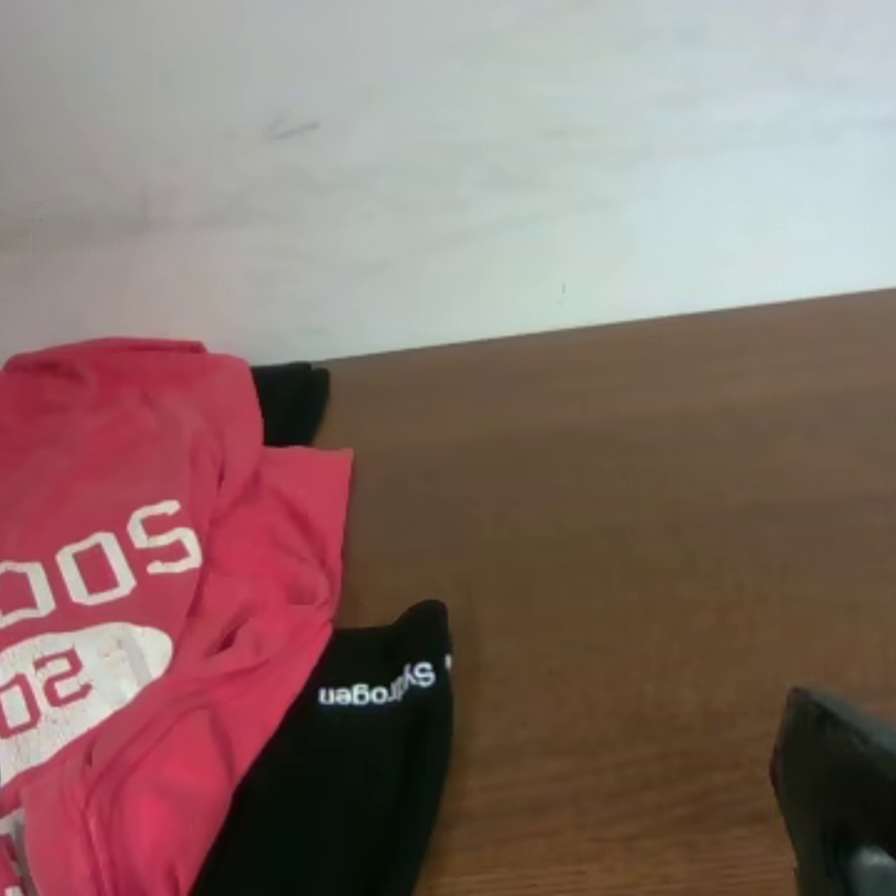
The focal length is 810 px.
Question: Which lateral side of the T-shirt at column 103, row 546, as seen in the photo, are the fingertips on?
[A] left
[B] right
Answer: [B]

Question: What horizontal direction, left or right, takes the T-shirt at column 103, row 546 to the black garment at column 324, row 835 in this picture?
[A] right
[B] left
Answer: [A]

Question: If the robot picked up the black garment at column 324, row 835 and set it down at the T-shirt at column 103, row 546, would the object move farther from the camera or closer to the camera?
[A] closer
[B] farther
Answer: [B]

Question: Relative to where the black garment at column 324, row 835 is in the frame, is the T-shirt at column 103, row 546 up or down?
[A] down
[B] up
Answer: [B]

